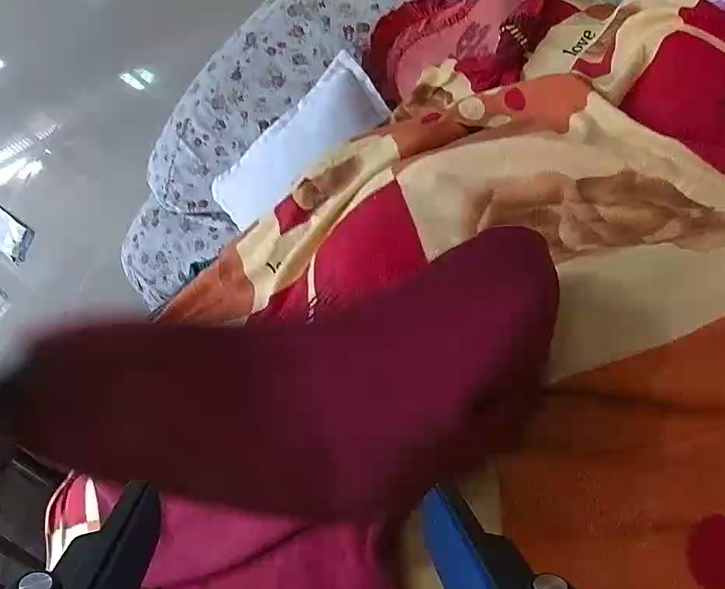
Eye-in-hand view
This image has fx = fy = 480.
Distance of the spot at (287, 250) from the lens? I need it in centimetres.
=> It's 57.5 cm away.
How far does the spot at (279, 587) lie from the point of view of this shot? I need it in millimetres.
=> 223 mm or so.
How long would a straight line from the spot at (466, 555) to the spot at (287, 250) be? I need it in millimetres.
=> approx 513 mm
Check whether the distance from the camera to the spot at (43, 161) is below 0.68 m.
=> no
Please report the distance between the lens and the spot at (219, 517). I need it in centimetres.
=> About 29.1 cm from the camera.
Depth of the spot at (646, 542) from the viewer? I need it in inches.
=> The depth is 5.7 in.
